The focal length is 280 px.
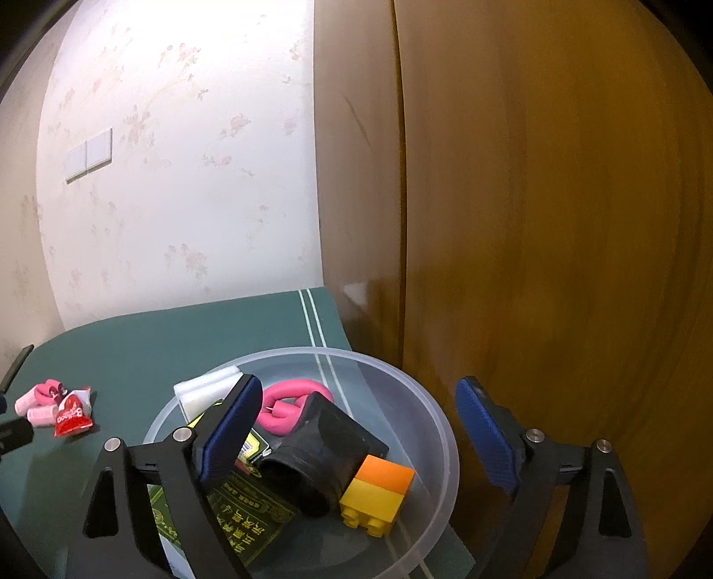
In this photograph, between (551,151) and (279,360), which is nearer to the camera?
(551,151)

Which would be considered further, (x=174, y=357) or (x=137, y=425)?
(x=174, y=357)

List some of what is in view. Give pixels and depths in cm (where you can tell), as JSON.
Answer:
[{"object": "pink ring", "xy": [290, 401]}, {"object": "orange-yellow brick", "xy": [377, 490], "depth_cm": 12.6}, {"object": "wooden door", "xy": [535, 223], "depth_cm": 9.6}, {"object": "clear plastic bowl", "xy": [439, 428]}]

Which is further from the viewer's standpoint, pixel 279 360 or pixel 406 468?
pixel 279 360

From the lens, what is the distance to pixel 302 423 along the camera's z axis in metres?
0.16

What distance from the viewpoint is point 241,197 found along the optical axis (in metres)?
0.53

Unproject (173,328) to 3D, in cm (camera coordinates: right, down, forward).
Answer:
(-24.4, 3.4, 30.7)

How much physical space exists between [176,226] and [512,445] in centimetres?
65.7

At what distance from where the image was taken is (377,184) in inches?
9.71

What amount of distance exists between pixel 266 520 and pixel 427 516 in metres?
0.09

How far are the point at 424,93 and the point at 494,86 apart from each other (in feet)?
0.22

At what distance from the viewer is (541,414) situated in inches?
4.13

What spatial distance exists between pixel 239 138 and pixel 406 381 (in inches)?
22.33

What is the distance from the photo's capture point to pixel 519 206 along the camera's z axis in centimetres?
10.2

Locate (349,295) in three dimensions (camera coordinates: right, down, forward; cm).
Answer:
(-1.0, -1.1, 41.7)

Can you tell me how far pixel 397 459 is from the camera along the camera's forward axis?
0.18 metres

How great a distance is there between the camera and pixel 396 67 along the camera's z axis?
0.16 meters

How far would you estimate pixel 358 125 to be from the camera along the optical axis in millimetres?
261
